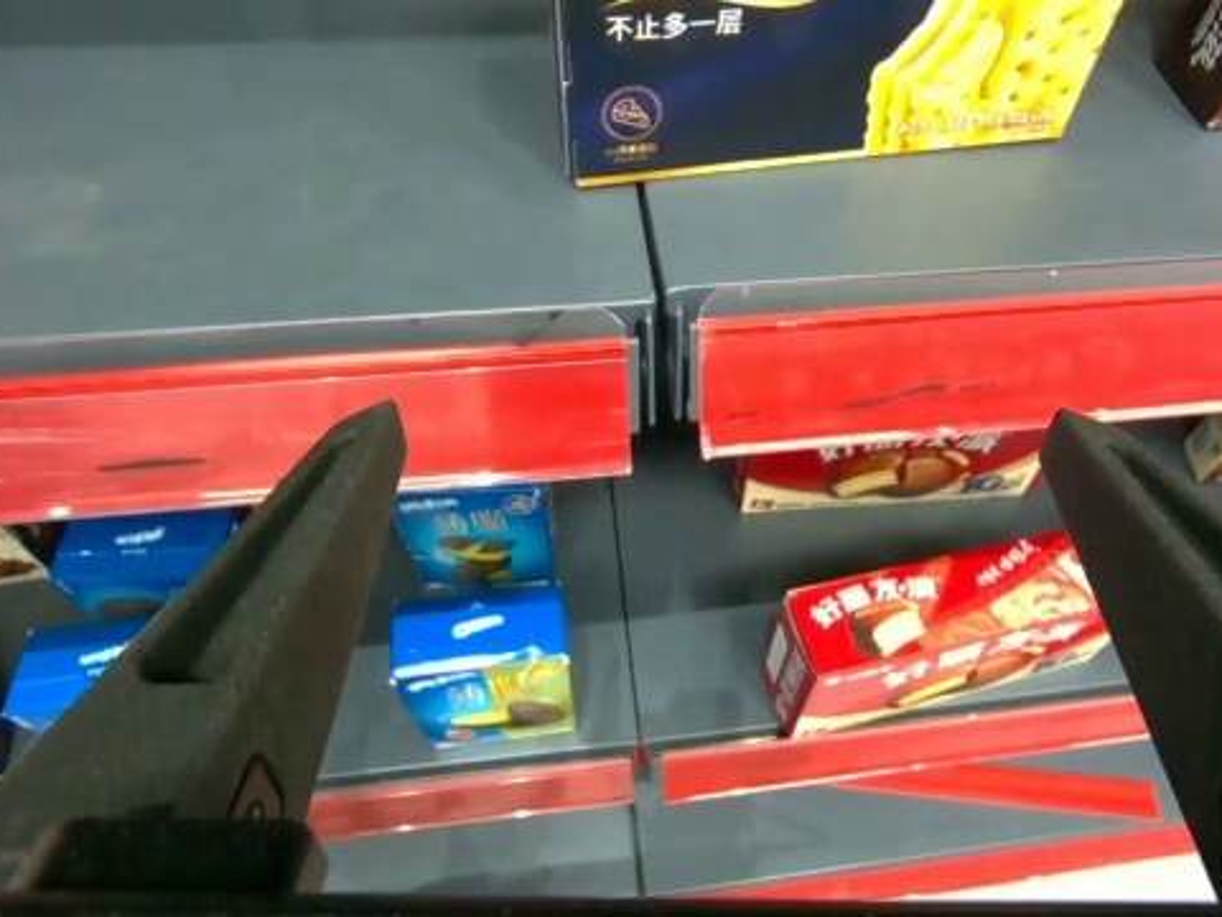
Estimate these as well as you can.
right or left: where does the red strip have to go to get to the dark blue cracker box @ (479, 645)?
left

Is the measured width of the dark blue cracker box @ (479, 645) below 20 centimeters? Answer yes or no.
yes

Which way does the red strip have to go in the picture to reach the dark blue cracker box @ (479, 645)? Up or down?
up

